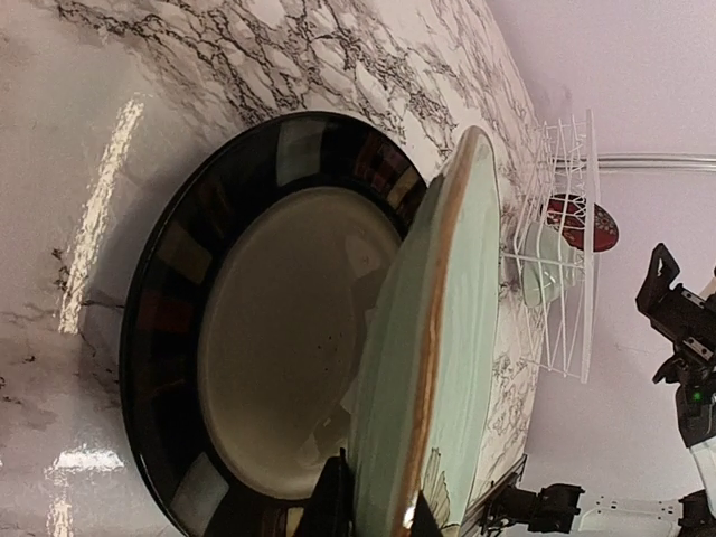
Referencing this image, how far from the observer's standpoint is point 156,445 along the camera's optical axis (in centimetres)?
9.6

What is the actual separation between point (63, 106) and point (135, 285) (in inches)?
2.67

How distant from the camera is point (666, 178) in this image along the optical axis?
0.701 metres

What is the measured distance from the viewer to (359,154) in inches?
6.99

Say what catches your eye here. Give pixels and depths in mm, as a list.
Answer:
- red plate (604, 232): 594 mm
- green bowl (542, 276): 441 mm

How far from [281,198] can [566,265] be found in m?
0.412

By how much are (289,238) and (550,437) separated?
32.84 inches

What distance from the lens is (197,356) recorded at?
0.120 metres

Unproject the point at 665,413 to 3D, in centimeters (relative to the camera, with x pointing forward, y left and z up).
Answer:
(59.9, -64.6, -29.6)

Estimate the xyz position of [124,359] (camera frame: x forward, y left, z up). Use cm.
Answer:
(8.8, 6.6, -2.3)

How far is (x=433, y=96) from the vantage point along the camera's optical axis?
0.953 ft

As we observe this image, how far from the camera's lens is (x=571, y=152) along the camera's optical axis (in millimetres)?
809

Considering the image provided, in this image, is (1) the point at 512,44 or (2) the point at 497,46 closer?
(2) the point at 497,46

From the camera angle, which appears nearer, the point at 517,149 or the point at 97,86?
the point at 97,86

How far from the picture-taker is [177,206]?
99 millimetres

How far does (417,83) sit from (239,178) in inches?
8.15

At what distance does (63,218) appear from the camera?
0.306 ft

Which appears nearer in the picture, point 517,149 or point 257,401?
point 257,401
